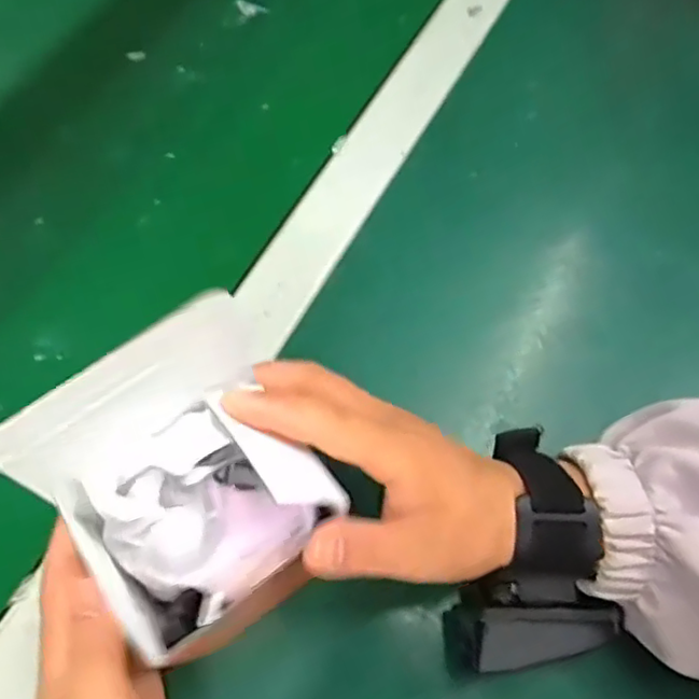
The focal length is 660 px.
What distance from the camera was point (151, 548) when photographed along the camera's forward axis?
243mm

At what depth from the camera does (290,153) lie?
1.460 ft

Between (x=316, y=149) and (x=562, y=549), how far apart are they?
30.0 centimetres

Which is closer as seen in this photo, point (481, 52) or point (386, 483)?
point (386, 483)

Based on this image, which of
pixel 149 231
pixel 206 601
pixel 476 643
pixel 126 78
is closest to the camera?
pixel 206 601

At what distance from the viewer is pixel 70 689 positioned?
0.718ft

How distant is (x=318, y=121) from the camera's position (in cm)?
45.7

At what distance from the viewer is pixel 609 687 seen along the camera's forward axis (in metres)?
0.320

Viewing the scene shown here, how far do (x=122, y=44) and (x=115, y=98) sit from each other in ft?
0.188

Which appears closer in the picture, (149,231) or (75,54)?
(149,231)

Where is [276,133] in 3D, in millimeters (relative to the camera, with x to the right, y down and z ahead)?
(-51, -148, 453)

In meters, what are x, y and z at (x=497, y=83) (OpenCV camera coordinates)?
(0.105, -0.191, 0.476)

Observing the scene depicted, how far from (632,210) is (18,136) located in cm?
44.9

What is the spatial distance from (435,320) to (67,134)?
0.950 ft

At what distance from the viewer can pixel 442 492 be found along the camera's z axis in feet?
0.848

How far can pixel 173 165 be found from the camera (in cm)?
43.7

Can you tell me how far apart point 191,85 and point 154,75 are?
0.028 metres

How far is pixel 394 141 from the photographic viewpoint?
0.447 meters

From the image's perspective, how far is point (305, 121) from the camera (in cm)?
45.8

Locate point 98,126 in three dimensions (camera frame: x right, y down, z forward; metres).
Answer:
(-0.171, -0.152, 0.447)

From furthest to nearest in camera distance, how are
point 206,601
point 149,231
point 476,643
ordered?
1. point 149,231
2. point 476,643
3. point 206,601

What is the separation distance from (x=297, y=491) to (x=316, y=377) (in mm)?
61

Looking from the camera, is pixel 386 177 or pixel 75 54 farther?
pixel 75 54
